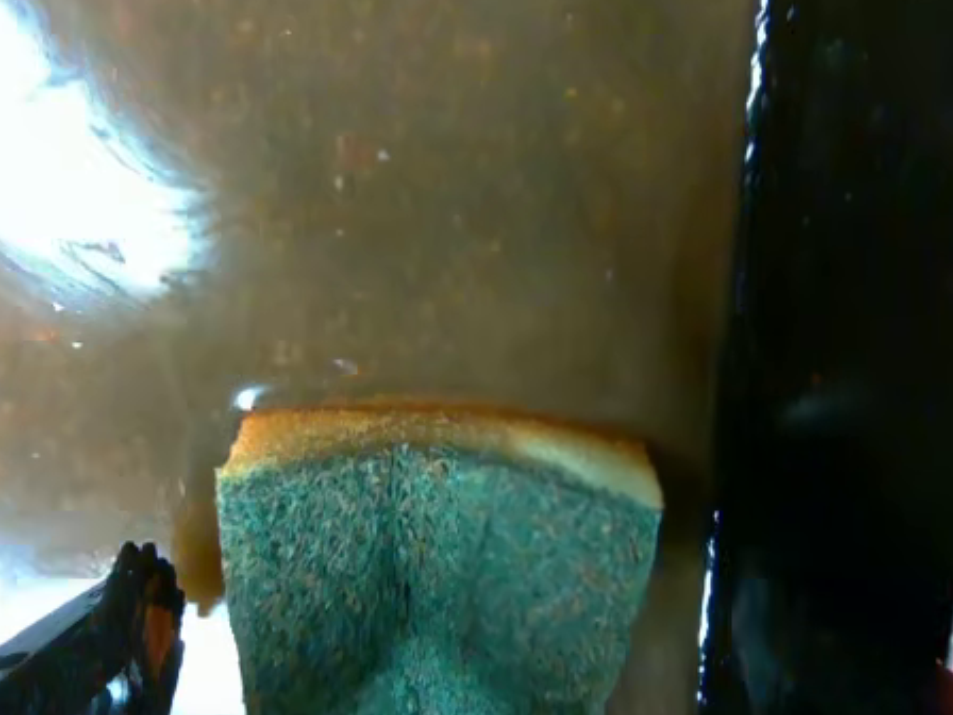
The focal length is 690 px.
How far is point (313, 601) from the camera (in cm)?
10.0
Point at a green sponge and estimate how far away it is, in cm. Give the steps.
Location: (439, 533)
Endpoints: (224, 569), (649, 569)
Span in pixels = 649 - 224 = 425 px
Physical span ≈ 6.1 cm
Distance from the camera = focal length × physical span / span in pixels = 690 × 6.1 / 425 = 9.9 cm
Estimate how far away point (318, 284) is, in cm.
9.8
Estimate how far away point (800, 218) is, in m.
0.087
